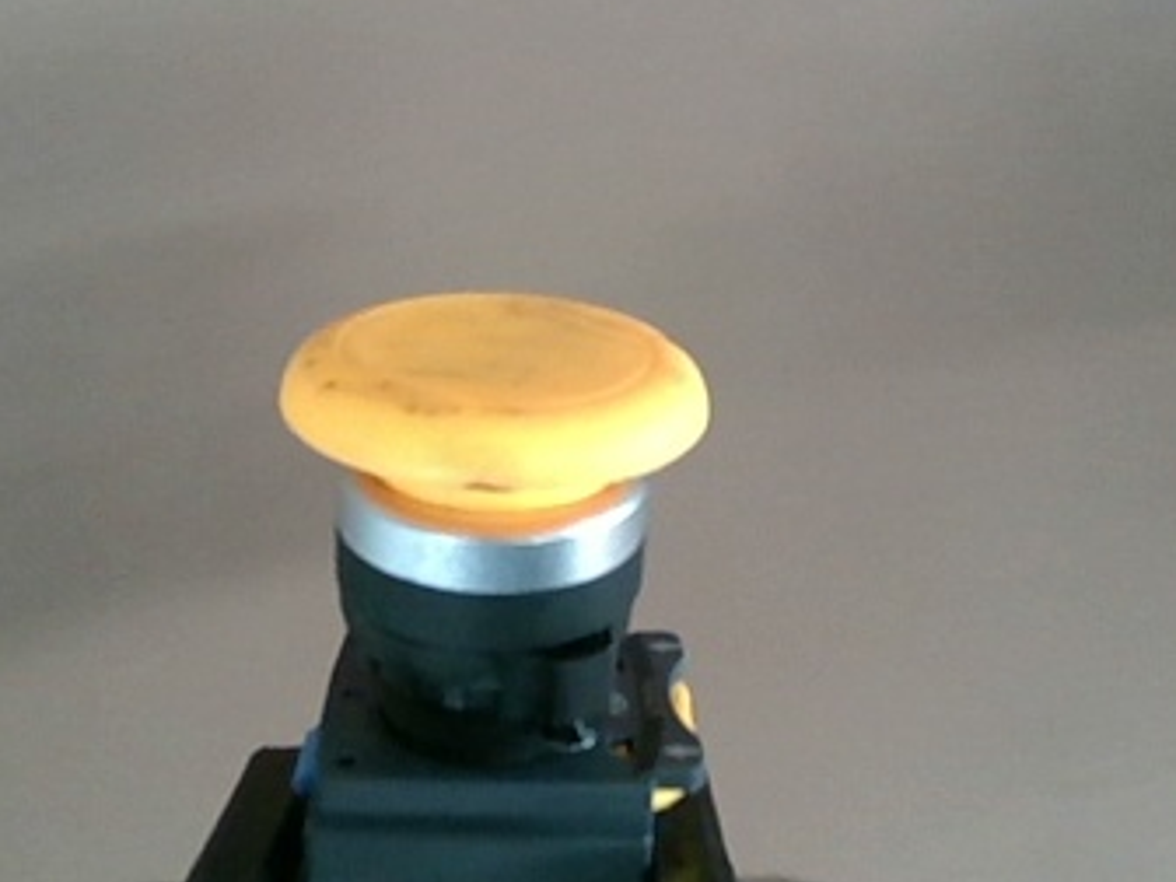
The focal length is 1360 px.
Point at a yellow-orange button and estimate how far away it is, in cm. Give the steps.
Pixel: (477, 400)
Opposite edges: (281, 406), (705, 406)
Size in the image = 705 − 281 = 424 px
Physical size ≈ 3.7 cm
Distance = focal length × physical size ÷ size in the image = 1360 × 3.7 ÷ 424 = 11.9 cm
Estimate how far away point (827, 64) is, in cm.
29.6
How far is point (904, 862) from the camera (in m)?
0.379
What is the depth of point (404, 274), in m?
0.303
